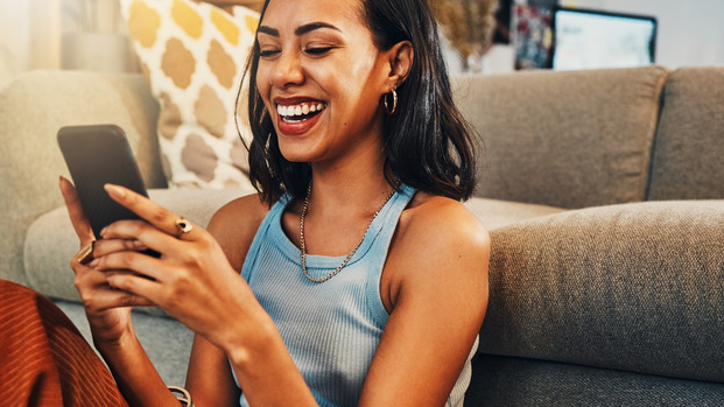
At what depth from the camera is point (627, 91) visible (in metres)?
1.76

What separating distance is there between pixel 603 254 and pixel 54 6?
8.55 ft

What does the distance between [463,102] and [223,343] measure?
4.91ft

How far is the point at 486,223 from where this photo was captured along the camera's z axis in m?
1.24

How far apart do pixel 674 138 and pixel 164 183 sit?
46.5 inches

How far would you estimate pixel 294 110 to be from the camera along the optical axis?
860 millimetres

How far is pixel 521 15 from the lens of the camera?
159 inches

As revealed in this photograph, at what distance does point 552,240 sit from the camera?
1.00 metres

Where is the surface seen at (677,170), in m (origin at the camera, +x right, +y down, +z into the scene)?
(0.69, -0.07, 1.68)

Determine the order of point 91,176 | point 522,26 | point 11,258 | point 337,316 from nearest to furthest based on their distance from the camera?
point 91,176
point 337,316
point 11,258
point 522,26

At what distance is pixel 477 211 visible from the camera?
1492mm

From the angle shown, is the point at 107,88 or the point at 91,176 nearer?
the point at 91,176

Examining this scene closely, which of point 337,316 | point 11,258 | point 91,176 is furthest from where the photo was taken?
point 11,258

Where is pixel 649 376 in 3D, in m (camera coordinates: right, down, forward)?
(0.35, 0.21, 0.95)

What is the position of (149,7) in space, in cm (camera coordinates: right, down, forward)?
(-50, -46, 183)

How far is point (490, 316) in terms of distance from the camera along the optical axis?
1021 mm

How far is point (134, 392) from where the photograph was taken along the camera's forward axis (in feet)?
2.68

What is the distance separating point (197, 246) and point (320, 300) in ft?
0.98

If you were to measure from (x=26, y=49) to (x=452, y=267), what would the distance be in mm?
2980

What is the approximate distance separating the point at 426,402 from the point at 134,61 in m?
2.45

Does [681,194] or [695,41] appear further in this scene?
[695,41]

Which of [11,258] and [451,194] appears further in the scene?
[11,258]

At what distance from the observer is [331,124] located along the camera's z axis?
2.82 feet
